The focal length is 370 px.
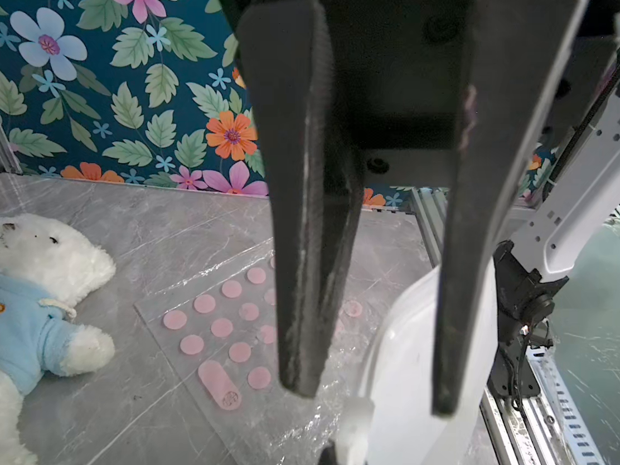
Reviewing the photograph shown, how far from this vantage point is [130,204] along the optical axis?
0.624 metres

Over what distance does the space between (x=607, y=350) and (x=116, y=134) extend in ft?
2.788

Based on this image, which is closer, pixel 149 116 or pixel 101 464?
pixel 101 464

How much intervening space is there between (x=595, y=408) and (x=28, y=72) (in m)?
0.914

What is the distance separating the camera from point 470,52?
67 mm

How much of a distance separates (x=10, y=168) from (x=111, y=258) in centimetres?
32.6

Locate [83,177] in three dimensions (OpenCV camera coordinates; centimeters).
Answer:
(-39.6, -8.9, 71.7)

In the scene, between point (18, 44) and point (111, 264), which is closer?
point (111, 264)

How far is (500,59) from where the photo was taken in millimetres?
65

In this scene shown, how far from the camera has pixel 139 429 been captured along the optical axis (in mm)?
394

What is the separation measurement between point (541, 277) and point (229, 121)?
0.516m

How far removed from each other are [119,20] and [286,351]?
60.4cm

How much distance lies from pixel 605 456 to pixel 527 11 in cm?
56.4

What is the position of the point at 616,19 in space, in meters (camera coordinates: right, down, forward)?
(0.075, -0.049, 0.086)

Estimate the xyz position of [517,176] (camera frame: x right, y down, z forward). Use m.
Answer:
(0.039, -0.010, 0.067)

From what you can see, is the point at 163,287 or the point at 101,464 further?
the point at 163,287

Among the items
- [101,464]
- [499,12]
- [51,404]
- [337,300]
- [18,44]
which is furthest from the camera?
[18,44]

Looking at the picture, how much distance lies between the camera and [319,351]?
0.100 meters

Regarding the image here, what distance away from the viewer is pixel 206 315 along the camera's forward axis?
49.6 centimetres

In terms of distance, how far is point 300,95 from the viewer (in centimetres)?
8.5

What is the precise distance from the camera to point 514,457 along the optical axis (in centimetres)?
40.4

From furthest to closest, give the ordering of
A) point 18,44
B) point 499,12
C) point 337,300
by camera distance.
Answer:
point 18,44
point 337,300
point 499,12

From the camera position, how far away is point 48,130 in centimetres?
65.9
